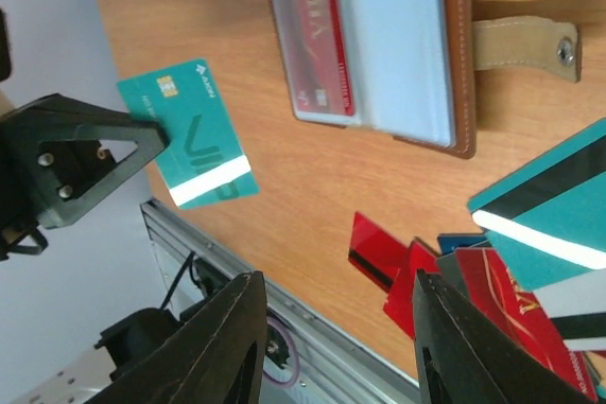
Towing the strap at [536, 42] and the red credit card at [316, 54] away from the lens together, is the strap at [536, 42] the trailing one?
Yes.
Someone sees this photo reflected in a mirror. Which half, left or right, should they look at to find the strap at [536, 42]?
Left.
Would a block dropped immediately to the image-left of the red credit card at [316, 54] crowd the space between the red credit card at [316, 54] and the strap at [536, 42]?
No.
